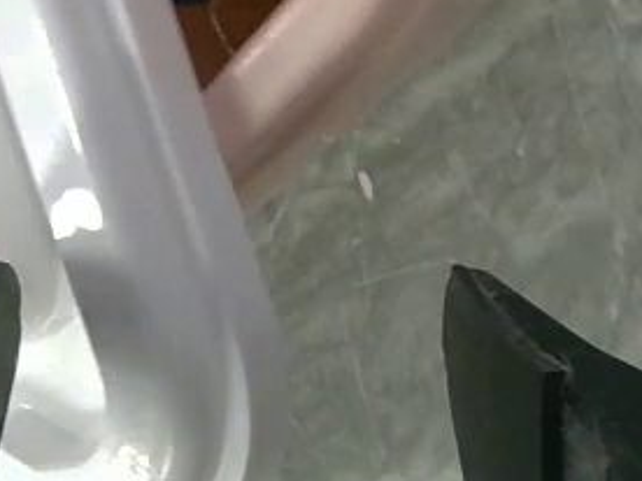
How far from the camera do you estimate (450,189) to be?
0.960 feet

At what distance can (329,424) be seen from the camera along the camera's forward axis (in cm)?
33.5

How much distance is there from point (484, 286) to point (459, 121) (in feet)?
0.530

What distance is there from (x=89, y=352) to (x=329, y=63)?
5.7 cm

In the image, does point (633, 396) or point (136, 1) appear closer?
point (633, 396)

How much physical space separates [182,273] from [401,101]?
0.532 feet

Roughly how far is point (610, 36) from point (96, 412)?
0.556 ft

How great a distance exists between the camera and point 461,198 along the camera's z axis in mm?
291

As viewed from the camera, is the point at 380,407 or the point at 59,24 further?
the point at 380,407

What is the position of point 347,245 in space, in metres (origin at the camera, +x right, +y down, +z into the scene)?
(0.008, 0.001, 0.315)

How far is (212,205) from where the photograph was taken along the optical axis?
0.469ft

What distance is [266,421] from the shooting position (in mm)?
151

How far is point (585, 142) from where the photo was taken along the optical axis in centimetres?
26.9

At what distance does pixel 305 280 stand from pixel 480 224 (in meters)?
0.064

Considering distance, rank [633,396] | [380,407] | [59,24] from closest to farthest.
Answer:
[633,396] → [59,24] → [380,407]

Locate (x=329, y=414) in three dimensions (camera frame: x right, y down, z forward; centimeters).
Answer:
(0.2, 5.6, 33.4)

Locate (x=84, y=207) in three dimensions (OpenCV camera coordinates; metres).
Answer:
(-0.034, -0.005, 0.143)

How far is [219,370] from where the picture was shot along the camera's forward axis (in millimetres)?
147

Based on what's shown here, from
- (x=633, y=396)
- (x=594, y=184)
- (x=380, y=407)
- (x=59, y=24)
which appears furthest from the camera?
(x=380, y=407)

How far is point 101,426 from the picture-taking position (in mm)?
154

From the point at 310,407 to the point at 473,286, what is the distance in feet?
0.698

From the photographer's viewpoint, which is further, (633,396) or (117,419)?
(117,419)

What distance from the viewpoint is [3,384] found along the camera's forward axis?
0.140 m
